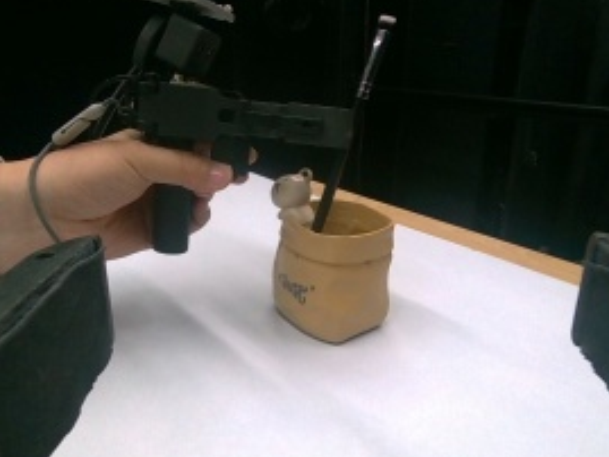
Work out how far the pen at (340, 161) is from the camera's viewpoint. 307 mm
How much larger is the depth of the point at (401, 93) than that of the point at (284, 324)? 1027 mm
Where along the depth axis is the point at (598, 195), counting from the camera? 1689 mm
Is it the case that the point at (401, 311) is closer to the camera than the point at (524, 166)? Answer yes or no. Yes
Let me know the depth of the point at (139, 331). 331 mm
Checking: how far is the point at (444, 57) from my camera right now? 1559 mm
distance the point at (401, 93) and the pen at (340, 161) 1145 mm
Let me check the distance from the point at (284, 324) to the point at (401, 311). 90 mm
